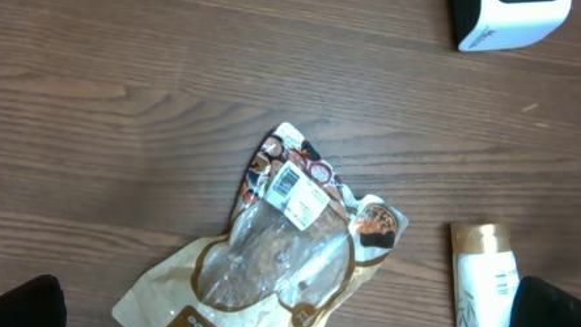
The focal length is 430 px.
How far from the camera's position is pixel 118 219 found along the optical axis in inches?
14.48

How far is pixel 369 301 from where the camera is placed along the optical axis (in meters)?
0.39

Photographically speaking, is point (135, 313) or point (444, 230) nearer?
point (135, 313)

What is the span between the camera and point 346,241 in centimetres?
36.7

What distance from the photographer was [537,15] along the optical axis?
14.66 inches

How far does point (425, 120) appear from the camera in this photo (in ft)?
1.36

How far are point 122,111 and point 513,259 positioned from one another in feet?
1.23

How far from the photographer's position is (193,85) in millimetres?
387

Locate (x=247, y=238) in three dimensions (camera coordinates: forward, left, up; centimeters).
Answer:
(35.8, 3.6, -6.3)

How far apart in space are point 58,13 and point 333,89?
0.26 meters

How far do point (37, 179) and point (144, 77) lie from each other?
128 millimetres

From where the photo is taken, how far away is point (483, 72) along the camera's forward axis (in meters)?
0.43

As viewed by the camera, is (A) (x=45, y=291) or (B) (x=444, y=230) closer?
(A) (x=45, y=291)

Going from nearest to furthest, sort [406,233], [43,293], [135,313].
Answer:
1. [43,293]
2. [135,313]
3. [406,233]

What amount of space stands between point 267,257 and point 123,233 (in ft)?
0.42

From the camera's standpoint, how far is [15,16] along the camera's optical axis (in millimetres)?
369

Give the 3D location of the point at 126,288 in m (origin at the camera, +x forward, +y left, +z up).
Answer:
(0.364, 0.141, -0.107)

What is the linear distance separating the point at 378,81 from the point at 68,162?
0.29 meters

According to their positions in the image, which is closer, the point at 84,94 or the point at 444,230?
the point at 84,94

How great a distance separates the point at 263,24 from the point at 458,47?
0.19 m

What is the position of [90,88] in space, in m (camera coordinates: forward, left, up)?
(0.374, 0.179, 0.067)

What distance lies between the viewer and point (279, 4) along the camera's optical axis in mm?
405

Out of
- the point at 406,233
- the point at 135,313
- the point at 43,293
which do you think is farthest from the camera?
the point at 406,233
